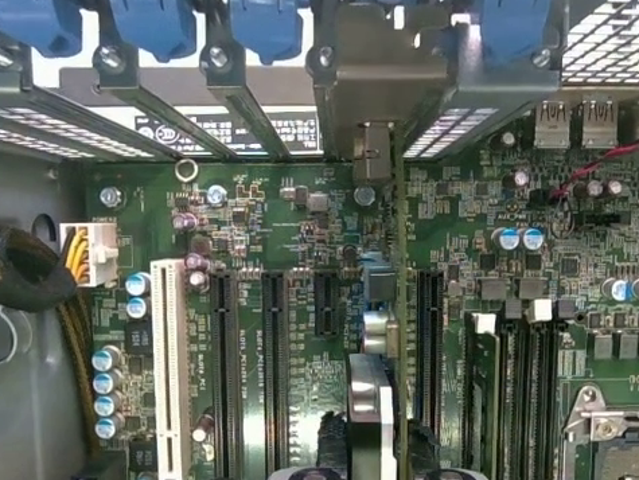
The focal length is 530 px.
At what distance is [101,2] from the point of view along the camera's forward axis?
0.099m

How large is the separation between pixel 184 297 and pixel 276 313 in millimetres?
36

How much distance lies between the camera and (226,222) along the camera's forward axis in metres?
0.213

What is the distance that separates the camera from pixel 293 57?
0.099 metres

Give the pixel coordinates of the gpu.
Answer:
(374, 444)

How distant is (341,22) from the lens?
100 millimetres

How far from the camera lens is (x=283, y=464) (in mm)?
213

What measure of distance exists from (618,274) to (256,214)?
148 mm

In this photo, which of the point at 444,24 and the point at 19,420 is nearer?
the point at 444,24

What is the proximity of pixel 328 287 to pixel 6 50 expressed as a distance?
0.134 m

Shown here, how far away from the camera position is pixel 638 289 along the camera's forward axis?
20.5cm

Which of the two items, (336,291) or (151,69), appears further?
(336,291)

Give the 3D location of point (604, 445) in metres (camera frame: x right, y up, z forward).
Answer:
(0.118, -0.085, 0.208)

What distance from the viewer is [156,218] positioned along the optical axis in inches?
8.39

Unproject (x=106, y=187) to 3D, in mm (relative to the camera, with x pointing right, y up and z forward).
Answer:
(-83, 20, 213)

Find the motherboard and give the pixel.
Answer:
[322, 283]

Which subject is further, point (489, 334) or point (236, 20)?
point (489, 334)

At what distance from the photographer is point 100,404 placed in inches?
8.17

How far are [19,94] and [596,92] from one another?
169 mm
